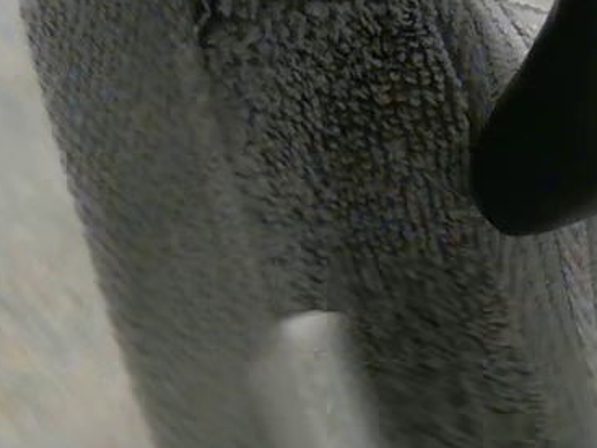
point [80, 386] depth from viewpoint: 634 mm.
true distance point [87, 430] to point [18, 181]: 243 mm.
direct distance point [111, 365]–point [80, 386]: 33 mm.
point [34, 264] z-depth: 622 mm.
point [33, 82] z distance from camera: 627 mm.
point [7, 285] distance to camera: 613 mm.
